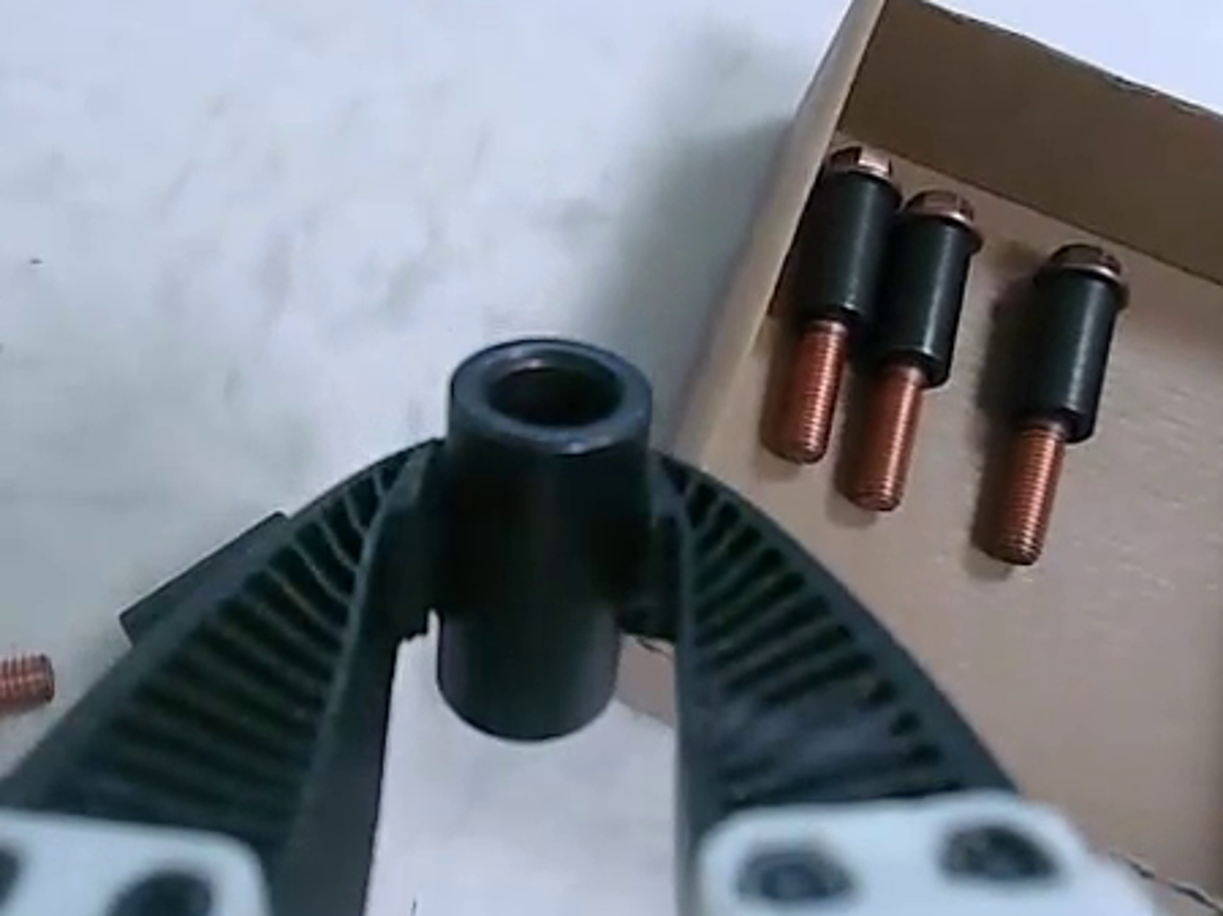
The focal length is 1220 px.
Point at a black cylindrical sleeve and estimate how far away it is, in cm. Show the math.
Location: (539, 612)
Edge pixels: (539, 739), (565, 341)
Apparent size = sqrt((565 - 539)^2 + (739 - 341)^2) = 399 px
True size: about 4.2 cm
Distance = focal length * true size / apparent size = 1220 * 4.2 / 399 = 12.8 cm
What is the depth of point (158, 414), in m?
0.246
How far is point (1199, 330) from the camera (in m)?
0.287
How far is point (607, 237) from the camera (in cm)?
27.9
